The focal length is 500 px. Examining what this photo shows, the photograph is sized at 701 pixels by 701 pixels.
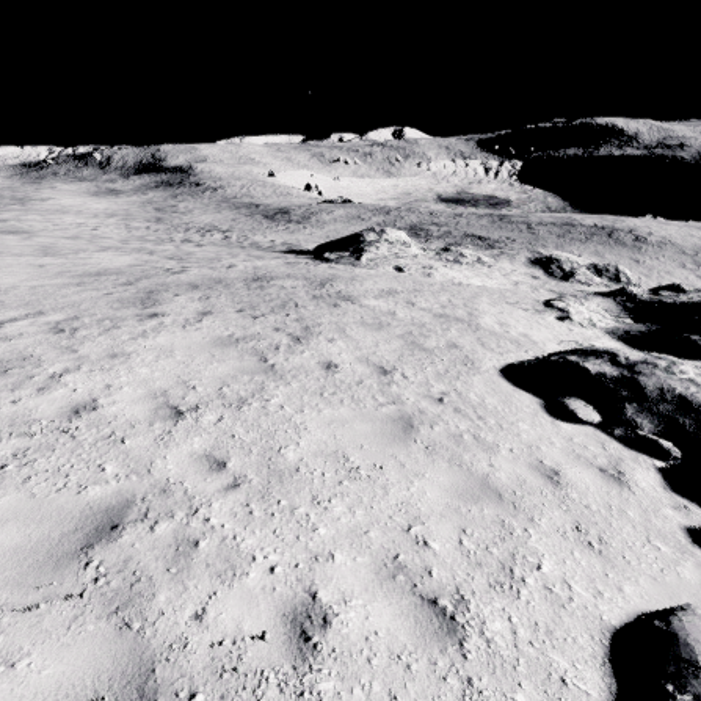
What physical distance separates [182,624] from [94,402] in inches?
151

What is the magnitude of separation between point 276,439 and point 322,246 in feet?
106

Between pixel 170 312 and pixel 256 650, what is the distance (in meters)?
9.27

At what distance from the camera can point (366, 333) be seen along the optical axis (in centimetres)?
1176

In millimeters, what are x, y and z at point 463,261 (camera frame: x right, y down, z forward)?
(7657, -5951, 34967)

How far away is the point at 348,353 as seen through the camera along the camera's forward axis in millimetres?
9971

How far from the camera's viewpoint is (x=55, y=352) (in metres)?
7.79

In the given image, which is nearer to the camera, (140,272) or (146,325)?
(146,325)

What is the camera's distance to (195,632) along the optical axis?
10.6 feet

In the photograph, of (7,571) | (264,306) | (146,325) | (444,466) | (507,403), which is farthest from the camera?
(264,306)

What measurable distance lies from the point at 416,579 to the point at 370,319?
384 inches

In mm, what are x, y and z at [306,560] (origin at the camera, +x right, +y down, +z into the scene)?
(-374, 1787, 4100)

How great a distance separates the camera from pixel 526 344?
14260 millimetres

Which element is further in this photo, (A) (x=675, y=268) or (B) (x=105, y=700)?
(A) (x=675, y=268)

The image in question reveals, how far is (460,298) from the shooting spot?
20.8 metres

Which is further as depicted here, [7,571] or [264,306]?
[264,306]

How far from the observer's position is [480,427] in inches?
297

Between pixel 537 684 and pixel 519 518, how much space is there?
2096mm

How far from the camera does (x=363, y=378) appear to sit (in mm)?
8706

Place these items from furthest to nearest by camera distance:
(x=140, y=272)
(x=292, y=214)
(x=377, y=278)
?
(x=292, y=214), (x=377, y=278), (x=140, y=272)

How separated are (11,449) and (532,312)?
19.7 metres

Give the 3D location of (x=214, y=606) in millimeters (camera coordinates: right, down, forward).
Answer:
(-998, 1868, 3488)

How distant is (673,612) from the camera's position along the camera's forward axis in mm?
4126
